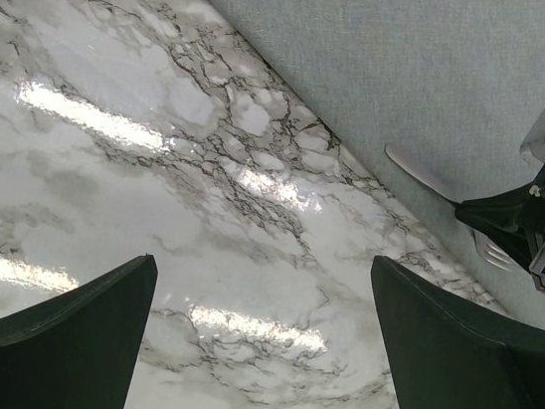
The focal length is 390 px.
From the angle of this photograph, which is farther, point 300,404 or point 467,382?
point 300,404

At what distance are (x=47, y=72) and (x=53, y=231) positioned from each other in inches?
3.76

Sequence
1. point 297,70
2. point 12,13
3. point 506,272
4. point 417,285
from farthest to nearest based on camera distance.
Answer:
point 506,272, point 297,70, point 12,13, point 417,285

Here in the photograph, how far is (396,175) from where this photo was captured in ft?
1.052

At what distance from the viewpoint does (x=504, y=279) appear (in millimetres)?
378

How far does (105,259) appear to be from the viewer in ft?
0.835

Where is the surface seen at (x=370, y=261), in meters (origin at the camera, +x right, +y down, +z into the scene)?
(0.083, 0.048, 0.325)

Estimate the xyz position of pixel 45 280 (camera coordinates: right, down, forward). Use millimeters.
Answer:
(-143, 48, 244)

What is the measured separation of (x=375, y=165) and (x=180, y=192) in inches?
6.09

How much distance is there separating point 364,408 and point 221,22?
0.336m

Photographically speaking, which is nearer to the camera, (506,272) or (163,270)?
(163,270)

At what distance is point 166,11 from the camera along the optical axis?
25.2 cm

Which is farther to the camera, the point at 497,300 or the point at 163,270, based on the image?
the point at 497,300

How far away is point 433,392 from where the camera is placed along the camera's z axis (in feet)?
0.298

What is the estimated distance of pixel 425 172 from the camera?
12.97 inches

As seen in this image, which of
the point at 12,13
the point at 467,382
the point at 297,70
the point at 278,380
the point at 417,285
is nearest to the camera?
the point at 467,382

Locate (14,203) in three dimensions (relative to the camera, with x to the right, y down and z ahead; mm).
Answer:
(-155, 0, 234)

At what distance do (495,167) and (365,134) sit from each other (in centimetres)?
14.7

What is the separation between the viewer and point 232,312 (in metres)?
0.288

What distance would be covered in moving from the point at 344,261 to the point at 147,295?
8.02 inches

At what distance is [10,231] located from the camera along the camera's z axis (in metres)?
0.235

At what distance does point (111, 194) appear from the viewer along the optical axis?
25.2 centimetres

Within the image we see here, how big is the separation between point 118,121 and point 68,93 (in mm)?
32
